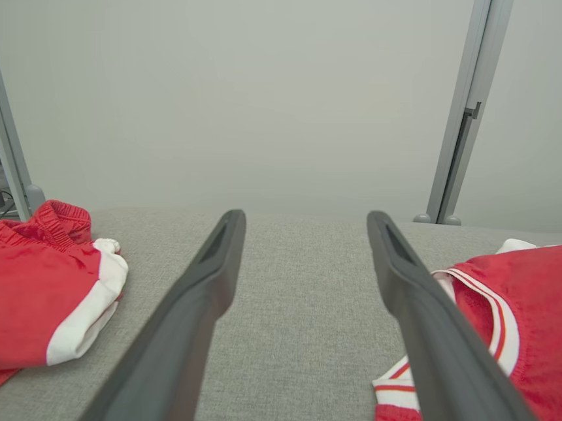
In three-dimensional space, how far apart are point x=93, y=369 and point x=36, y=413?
3.8 centimeters
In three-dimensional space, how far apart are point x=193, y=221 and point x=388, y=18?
50.5 centimeters
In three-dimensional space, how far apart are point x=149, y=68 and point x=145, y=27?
7.6 centimeters
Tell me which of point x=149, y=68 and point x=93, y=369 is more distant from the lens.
Point x=149, y=68
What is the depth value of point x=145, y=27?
64.6 centimeters
